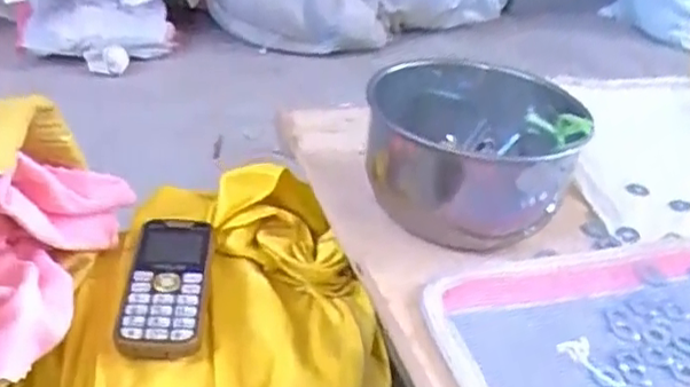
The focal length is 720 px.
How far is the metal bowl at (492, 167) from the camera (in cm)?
56.3
